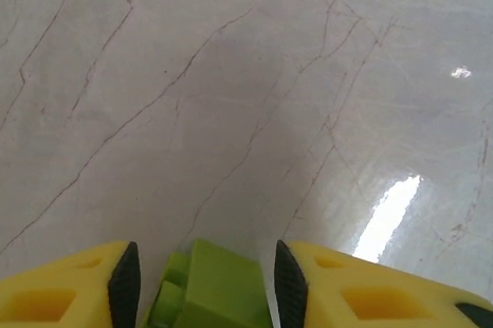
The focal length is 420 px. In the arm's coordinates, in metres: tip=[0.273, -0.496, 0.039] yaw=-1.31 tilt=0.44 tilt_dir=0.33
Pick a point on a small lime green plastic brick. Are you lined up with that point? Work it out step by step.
Small lime green plastic brick: pixel (208, 306)
Going straight down, the gripper lands at: (208, 263)
Error right in the picture: about 0.001 m
Error up in the picture: about -0.004 m
Picture right, in the arm's axes = (cos(yaw), sin(yaw)) = (cos(-1.31), sin(-1.31)) = (0.258, -0.966)
Picture up, in the arm's axes = (-sin(yaw), cos(yaw)) = (0.966, 0.258)
Move = error right * picture right + error up * picture up = 0.001 * (0.258, -0.966) + (-0.004) * (0.966, 0.258) = (-0.004, -0.002) m
Target = tip + move = (0.273, -0.496) + (-0.004, -0.002) = (0.269, -0.498) m
Distance to move = sqrt((-0.004)^2 + (-0.002)^2) = 0.004 m
Lined up (within 0.02 m)? 0.004 < 0.02, so yes
